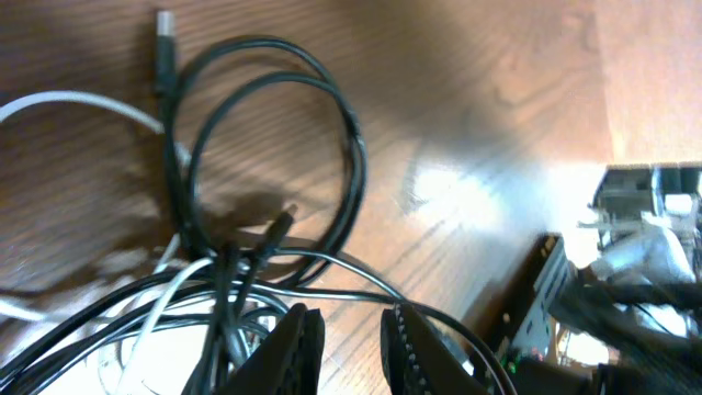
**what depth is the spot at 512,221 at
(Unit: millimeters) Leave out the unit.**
392

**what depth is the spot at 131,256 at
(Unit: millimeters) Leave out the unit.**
145

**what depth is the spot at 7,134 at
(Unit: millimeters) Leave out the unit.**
119

